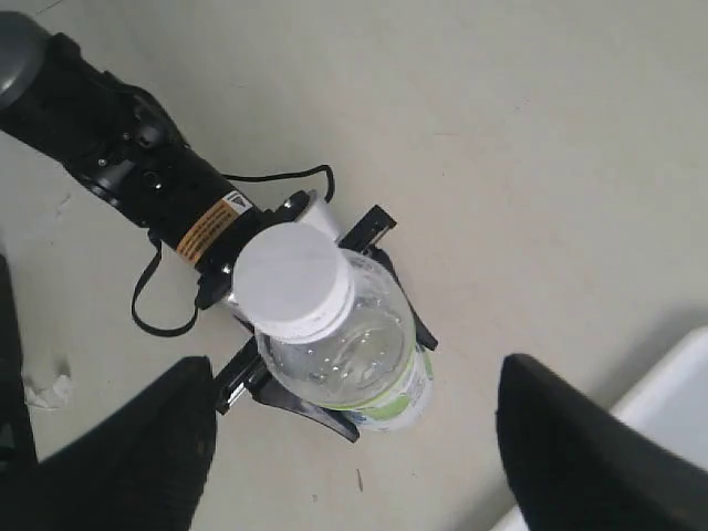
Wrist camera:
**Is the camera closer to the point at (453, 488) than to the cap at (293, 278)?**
no

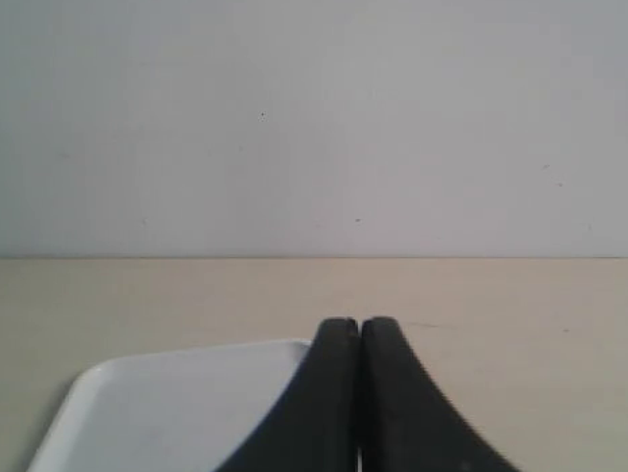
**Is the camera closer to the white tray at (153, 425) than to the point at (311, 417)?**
no

